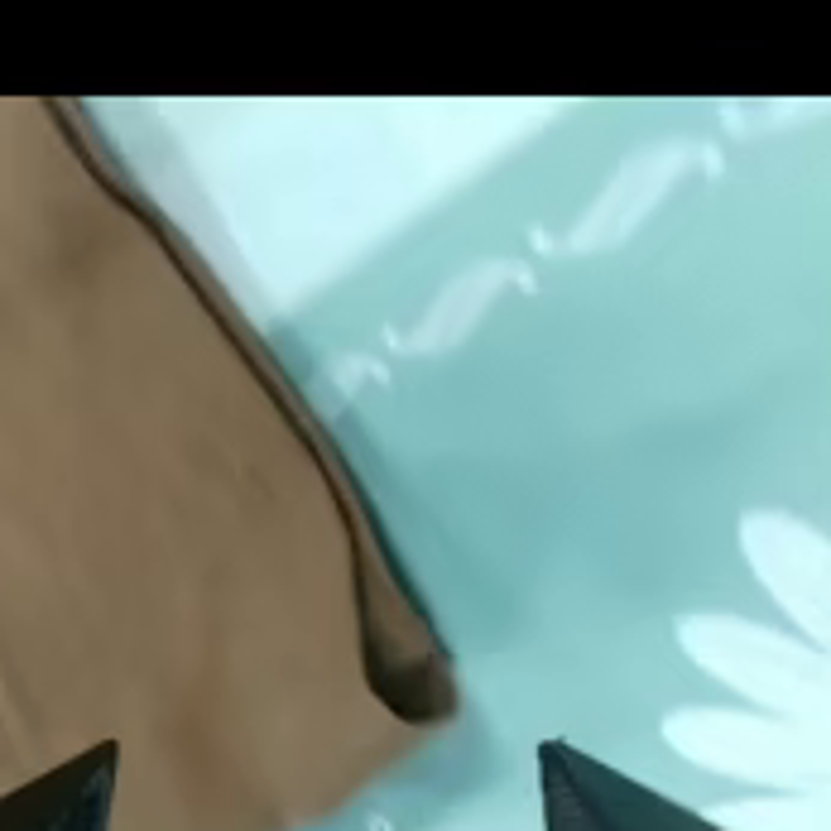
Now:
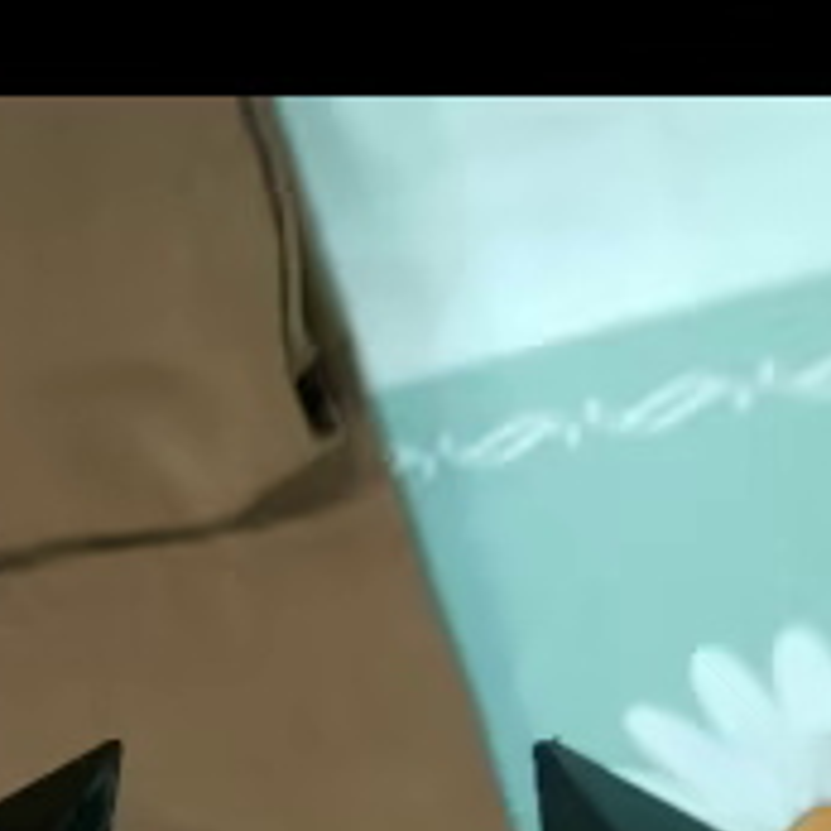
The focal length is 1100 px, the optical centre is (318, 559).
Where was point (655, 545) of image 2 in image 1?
[686, 363]
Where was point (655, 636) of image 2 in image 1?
[721, 494]
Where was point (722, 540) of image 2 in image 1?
[773, 327]
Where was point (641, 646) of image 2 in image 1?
[706, 514]
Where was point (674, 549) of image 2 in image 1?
[713, 362]
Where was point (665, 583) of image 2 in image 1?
[713, 414]
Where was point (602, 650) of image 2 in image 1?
[659, 535]
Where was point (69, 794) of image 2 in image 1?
on the gripper
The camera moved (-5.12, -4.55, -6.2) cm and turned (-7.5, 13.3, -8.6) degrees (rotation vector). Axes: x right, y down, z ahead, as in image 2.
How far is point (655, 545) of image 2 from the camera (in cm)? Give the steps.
Match in image 1: (686, 363)
Lens distortion: small
With the camera's turn undone = (686, 363) rotated by (7.5, -13.3, 8.6) degrees = (460, 262)
Disparity in y = 262 - 545 = -283 px
Pixels from centre = 262 - 559 = -297 px
Depth = (focal length * move down - pixels from centre * move ahead) / disparity = (1100 * (-4.55) - (-297) * (-6.2)) / (-283) = (-5005 - 1841.4) / (-283) = -6846.4 / (-283) = 24.2 cm
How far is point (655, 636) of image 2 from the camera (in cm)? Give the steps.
Match in image 1: (721, 494)
Lens distortion: small
With the camera's turn undone = (721, 494) rotated by (7.5, -13.3, 8.6) degrees = (469, 395)
Disparity in y = 395 - 636 = -241 px
Pixels from centre = 395 - 559 = -164 px
Depth = (focal length * move down - pixels from centre * move ahead) / disparity = (1100 * (-4.55) - (-164) * (-6.2)) / (-241) = (-5005 - 1016.8) / (-241) = -6021.8 / (-241) = 25.0 cm
